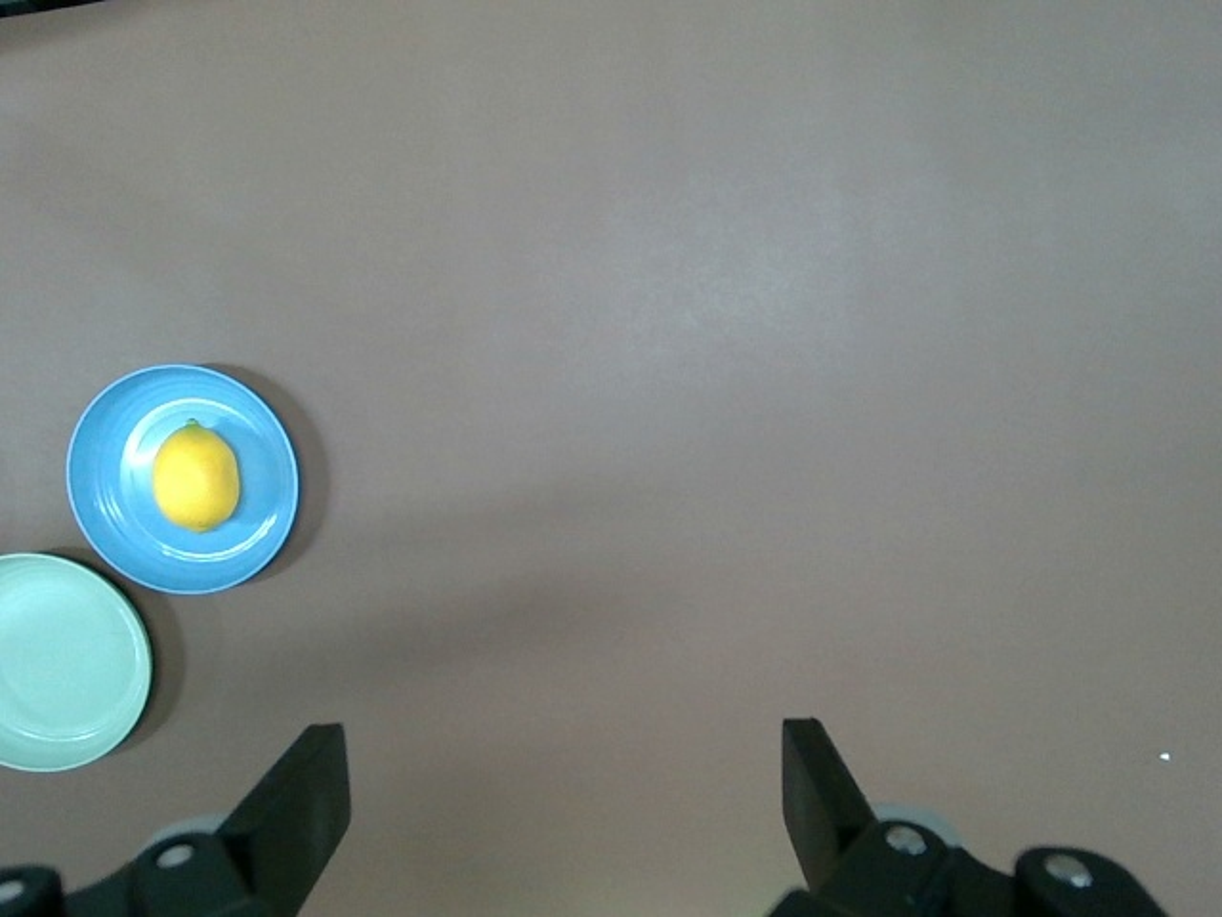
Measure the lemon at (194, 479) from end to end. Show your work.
Actual size ~ 7.7 cm
Edges: (160, 445), (230, 515)
Apparent size = sqrt((230 - 160)**2 + (515 - 445)**2) = 99 px
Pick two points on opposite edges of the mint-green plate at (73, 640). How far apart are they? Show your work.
Actual size ~ 18.3 cm
Edges: (76, 564), (76, 765)
Apparent size = 765 - 564 = 201 px
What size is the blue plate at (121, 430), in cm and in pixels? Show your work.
Actual size ~ 19.6 cm
Edges: (67, 479), (296, 479)
Apparent size = 296 - 67 = 229 px
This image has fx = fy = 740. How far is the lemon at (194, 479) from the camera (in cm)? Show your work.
Distance from the camera = focal length * actual size / apparent size = 740 * 7.7 / 99 = 57.6 cm
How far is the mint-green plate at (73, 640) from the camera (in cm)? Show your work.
Distance from the camera = focal length * actual size / apparent size = 740 * 18.3 / 201 = 67.4 cm
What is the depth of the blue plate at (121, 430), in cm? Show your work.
Distance from the camera = focal length * actual size / apparent size = 740 * 19.6 / 229 = 63.3 cm
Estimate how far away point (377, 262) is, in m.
0.626
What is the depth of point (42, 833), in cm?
68.7
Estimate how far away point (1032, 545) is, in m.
0.645
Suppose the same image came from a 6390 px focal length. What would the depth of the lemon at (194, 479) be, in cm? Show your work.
Distance from the camera = focal length * actual size / apparent size = 6390 * 7.7 / 99 = 497.0 cm
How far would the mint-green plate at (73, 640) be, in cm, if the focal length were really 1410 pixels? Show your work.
Distance from the camera = focal length * actual size / apparent size = 1410 * 18.3 / 201 = 128.4 cm
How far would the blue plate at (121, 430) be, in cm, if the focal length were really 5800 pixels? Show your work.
Distance from the camera = focal length * actual size / apparent size = 5800 * 19.6 / 229 = 496.4 cm
